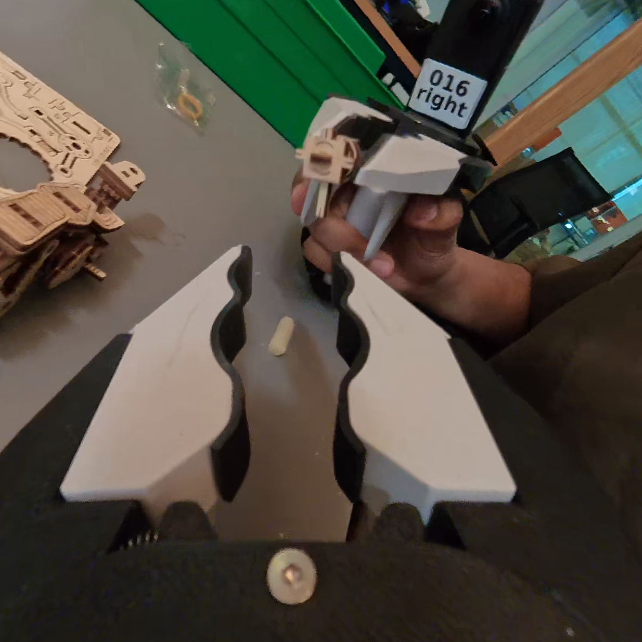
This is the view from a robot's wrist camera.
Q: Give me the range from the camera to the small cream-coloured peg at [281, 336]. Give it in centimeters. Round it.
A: 24
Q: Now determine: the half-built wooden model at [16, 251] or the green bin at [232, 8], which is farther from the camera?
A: green bin
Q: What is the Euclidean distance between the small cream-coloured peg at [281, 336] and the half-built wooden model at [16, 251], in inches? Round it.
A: 6
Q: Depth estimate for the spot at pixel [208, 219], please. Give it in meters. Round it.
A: 0.25
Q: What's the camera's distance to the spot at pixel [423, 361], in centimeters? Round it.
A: 9
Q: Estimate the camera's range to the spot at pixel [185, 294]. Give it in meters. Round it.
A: 0.11
